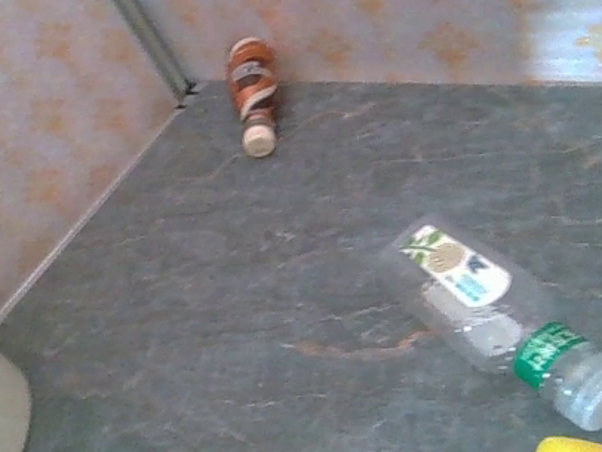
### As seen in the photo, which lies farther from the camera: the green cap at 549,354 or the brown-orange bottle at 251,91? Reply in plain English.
Between the green cap at 549,354 and the brown-orange bottle at 251,91, the greater distance from the camera belongs to the brown-orange bottle.

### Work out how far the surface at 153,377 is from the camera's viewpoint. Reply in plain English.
Measured from the camera, the surface at 153,377 is 48.7 cm away.

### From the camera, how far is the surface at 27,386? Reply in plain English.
The surface at 27,386 lies at roughly 54.0 cm from the camera.

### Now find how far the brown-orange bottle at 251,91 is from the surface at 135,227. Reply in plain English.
The 3D distance between the surface at 135,227 and the brown-orange bottle at 251,91 comes to 20.1 cm.

